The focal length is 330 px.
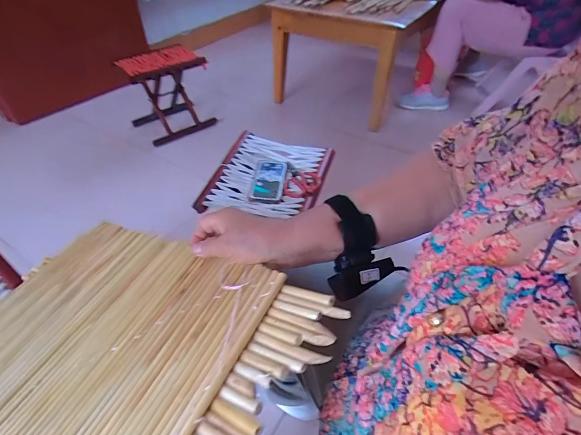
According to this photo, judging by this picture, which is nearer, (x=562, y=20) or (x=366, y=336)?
(x=366, y=336)

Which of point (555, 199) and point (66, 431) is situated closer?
point (555, 199)

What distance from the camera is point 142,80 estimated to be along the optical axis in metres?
1.374

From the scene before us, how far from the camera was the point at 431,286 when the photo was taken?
0.207 meters

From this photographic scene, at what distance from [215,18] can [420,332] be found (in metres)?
2.512

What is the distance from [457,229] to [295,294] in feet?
0.479

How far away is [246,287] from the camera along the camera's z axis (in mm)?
318

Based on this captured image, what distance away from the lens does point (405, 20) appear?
1.345 meters

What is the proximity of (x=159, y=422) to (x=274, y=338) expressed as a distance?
0.359ft

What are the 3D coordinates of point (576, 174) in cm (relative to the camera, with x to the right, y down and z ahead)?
(14.9, -2.2, 18.1)

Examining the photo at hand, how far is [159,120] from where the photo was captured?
1605mm

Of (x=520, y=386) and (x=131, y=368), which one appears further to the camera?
(x=131, y=368)

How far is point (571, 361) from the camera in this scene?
12.9 cm

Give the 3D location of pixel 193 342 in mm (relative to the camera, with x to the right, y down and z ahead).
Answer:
(-89, 114, 299)

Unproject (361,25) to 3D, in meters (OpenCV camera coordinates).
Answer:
(0.262, -0.712, 1.251)

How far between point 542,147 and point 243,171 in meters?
0.717

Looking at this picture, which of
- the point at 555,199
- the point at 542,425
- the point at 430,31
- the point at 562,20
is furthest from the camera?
the point at 430,31

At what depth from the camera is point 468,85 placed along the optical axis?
1.869 metres

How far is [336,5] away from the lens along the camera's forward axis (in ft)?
4.458

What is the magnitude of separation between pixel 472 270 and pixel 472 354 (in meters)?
0.046

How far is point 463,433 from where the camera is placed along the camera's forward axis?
15.0cm

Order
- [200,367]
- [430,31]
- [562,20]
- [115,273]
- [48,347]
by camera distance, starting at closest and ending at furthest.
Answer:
[200,367] < [48,347] < [115,273] < [562,20] < [430,31]

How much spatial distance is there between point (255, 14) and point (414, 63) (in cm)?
114.8
